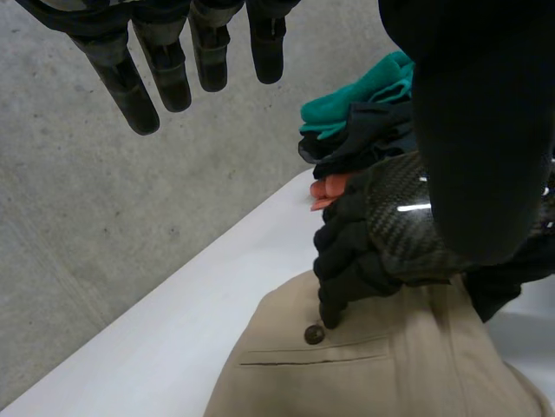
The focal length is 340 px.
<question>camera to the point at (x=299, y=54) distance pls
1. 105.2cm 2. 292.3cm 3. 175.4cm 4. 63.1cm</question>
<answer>1</answer>
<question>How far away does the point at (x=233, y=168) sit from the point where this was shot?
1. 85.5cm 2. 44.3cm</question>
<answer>1</answer>
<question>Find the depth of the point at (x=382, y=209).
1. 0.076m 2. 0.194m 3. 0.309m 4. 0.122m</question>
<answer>2</answer>
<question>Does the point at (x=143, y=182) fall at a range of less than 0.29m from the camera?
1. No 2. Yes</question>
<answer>1</answer>
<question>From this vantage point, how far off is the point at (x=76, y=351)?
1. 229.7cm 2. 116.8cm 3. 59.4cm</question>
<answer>3</answer>
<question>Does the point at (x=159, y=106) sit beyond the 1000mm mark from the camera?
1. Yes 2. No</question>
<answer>2</answer>
